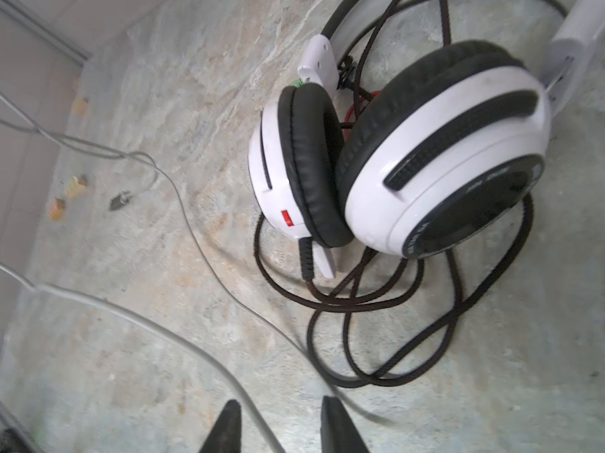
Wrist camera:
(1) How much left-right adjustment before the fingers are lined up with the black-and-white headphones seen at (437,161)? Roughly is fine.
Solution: 62 mm to the right to line up with the black-and-white headphones seen at (437,161).
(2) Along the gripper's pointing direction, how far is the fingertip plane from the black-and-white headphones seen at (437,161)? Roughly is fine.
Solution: 51 mm from the fingertips.
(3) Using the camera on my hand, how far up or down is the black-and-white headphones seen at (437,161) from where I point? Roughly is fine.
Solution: A correction of 66 mm up.
